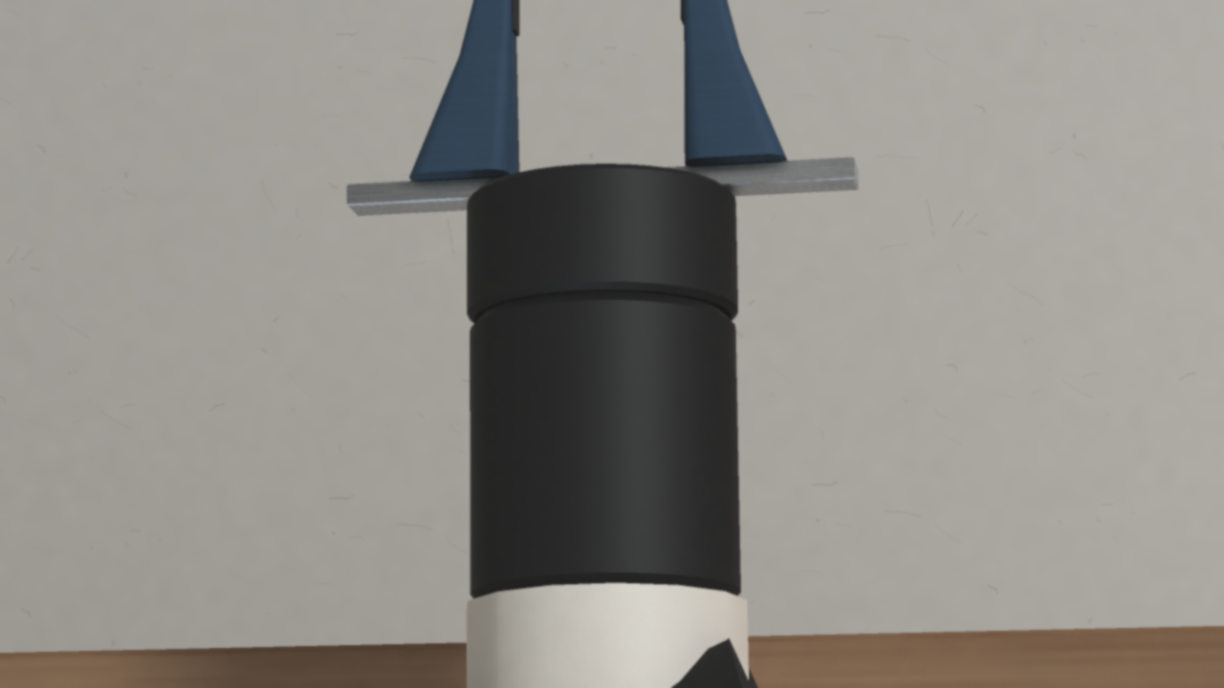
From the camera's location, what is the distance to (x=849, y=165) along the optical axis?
0.91 meters

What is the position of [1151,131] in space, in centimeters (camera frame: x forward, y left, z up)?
(176.6, -27.0, 10.6)

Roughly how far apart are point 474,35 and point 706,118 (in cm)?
6.8

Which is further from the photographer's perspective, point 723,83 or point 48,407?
point 48,407

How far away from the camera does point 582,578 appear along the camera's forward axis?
2.858 ft

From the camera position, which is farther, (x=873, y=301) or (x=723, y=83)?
(x=873, y=301)

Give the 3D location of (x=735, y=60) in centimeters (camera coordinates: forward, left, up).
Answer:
(92.0, -3.2, 7.4)

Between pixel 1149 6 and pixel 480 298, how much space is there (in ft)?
3.09

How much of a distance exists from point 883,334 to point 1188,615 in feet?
0.67

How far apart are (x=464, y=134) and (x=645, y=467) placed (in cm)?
10.9

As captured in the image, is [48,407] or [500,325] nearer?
[500,325]

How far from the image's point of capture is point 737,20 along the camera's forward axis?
5.935 feet

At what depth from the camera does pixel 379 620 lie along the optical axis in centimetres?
176.9

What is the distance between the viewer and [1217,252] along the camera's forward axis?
174.8cm

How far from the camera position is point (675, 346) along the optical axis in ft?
2.91

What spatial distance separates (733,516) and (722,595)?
0.080 ft

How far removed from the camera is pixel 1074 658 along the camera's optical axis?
1.01 metres

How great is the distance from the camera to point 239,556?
178.6 cm

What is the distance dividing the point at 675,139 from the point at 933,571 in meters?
0.26

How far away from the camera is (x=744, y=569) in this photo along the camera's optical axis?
174.8cm

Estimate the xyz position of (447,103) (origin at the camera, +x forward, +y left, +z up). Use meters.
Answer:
(0.929, 0.043, 0.063)
